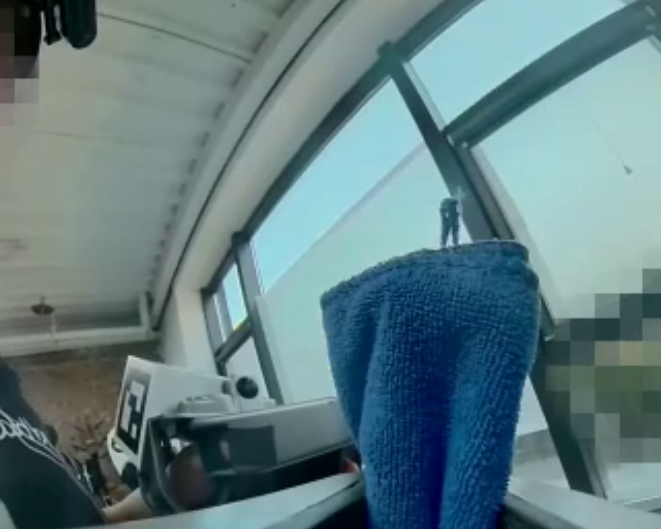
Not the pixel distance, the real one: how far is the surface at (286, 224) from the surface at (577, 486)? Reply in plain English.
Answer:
Straight-line distance, the surface at (286, 224) to the surface at (577, 486): 217.0 cm.
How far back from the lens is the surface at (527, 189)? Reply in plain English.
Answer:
Relative to the camera, the surface at (527, 189) sits at a depth of 93.0 cm.
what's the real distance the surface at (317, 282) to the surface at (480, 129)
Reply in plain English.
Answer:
The surface at (317, 282) and the surface at (480, 129) sit about 118.4 cm from each other.
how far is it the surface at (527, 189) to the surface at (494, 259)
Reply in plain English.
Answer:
A string stretched from the surface at (527, 189) to the surface at (494, 259) would measure 109.2 cm.
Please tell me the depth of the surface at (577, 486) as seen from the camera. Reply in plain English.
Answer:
From the lens, the surface at (577, 486) is about 66.3 cm away.
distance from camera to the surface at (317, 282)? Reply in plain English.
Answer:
The surface at (317, 282) sits 185.7 cm from the camera.
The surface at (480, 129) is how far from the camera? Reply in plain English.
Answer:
The depth of the surface at (480, 129) is 107.1 cm.
